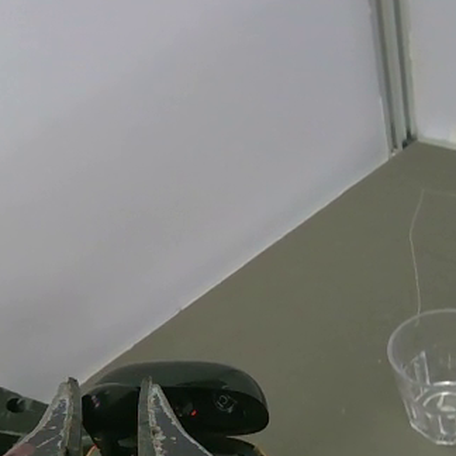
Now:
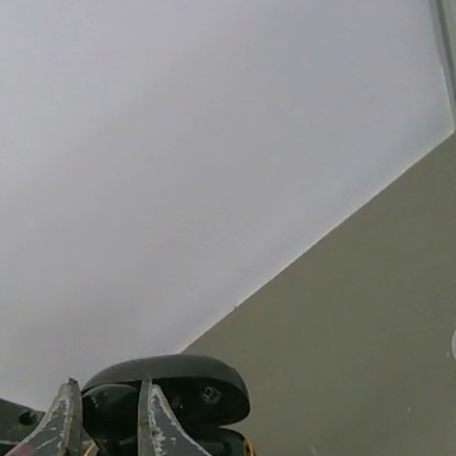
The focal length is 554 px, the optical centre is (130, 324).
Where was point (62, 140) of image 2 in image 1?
[23, 131]
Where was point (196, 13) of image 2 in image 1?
[162, 21]
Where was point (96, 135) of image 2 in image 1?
[57, 130]
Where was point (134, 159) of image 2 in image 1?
[93, 157]
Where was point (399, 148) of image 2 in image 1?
[339, 169]
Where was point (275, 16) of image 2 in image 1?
[235, 33]
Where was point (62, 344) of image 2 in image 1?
[9, 337]
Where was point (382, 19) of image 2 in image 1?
[331, 47]
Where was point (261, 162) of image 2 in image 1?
[213, 171]
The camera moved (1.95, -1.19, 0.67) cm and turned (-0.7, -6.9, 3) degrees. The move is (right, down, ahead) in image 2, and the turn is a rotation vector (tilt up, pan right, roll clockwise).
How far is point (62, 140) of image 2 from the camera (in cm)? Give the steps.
Same point in image 1: (23, 131)
Lens distortion: small
Corrected for the turn = (23, 131) rotated by (0.7, 6.9, -3) degrees = (81, 131)
Shift in x = 81 - 62 = 19 px
Pixels from centre = 81 - 130 = -49 px
Depth = (focal length · move right - pixels from centre · move ahead) / shift = (554 · 1.95 - (-49) · 0.67) / 19 = (1080.3 - (-32.83)) / 19 = 1113.13 / 19 = 58.6 cm
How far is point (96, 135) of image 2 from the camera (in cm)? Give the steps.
Same point in image 1: (57, 130)
Lens distortion: small
Corrected for the turn = (57, 130) rotated by (0.7, 6.9, -3) degrees = (114, 127)
Shift in x = 114 - 96 = 18 px
Pixels from centre = 114 - 130 = -16 px
Depth = (focal length · move right - pixels from centre · move ahead) / shift = (554 · 1.95 - (-16) · 0.67) / 18 = (1080.3 - (-10.72)) / 18 = 1091.02 / 18 = 60.6 cm
